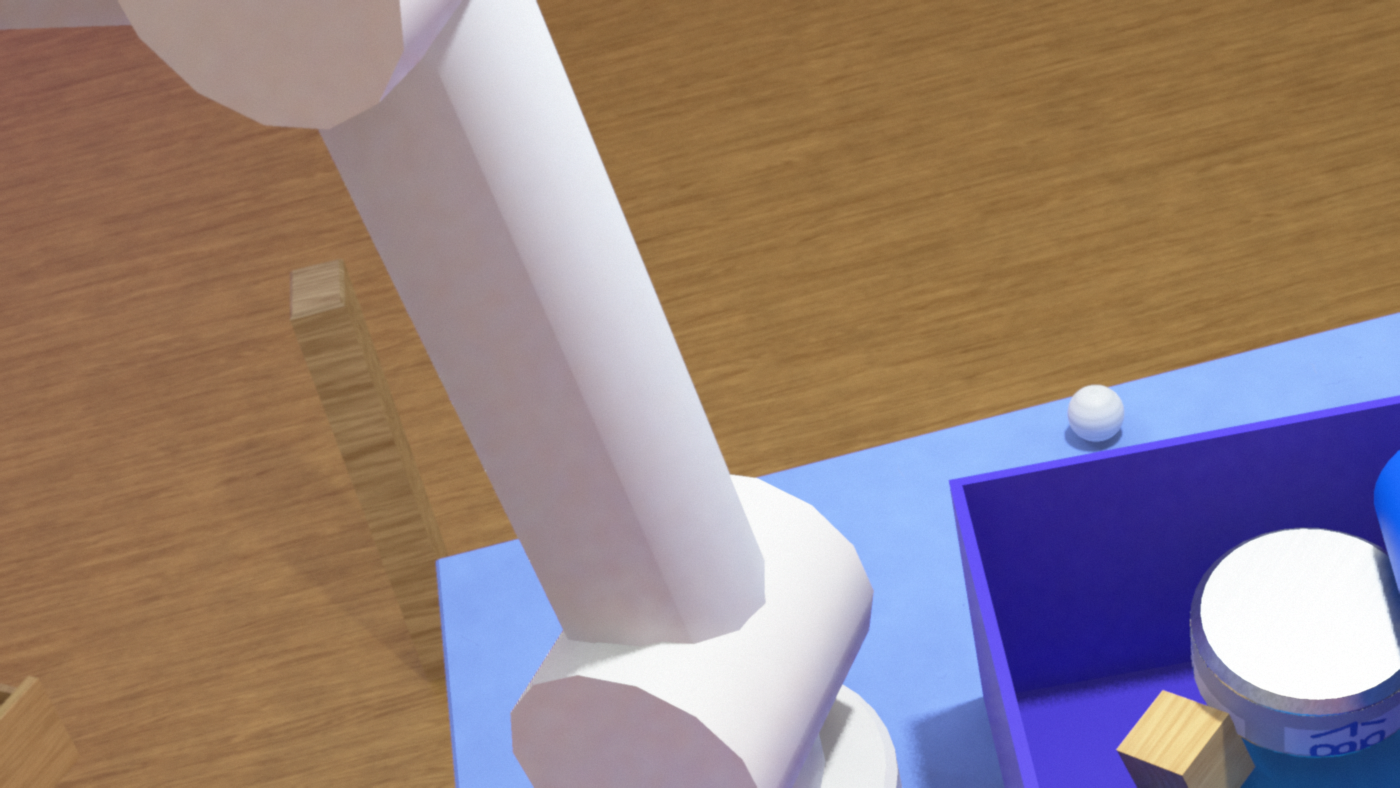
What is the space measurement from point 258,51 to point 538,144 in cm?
9.0

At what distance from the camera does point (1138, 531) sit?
0.823 meters

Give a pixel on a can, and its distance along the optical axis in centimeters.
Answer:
[1301, 642], 75.0 centimeters

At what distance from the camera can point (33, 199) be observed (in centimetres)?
345.3

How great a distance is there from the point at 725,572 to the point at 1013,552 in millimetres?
149

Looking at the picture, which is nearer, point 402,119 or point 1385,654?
point 402,119

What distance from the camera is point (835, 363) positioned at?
2.663m

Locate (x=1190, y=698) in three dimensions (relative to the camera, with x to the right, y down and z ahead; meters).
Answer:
(0.200, 0.124, 0.851)

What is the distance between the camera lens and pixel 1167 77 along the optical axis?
306.2 cm

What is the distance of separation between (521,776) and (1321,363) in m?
0.433

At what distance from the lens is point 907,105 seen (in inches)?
123.75

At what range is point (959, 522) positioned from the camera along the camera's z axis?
0.787m

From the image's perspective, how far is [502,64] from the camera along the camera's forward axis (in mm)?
622

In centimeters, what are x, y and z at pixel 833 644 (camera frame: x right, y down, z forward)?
(5.0, 9.3, 77.4)

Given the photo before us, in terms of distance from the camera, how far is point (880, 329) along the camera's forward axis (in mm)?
2702

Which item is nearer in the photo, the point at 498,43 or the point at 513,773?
the point at 498,43

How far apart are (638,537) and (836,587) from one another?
10.5 centimetres

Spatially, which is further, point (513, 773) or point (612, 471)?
point (513, 773)
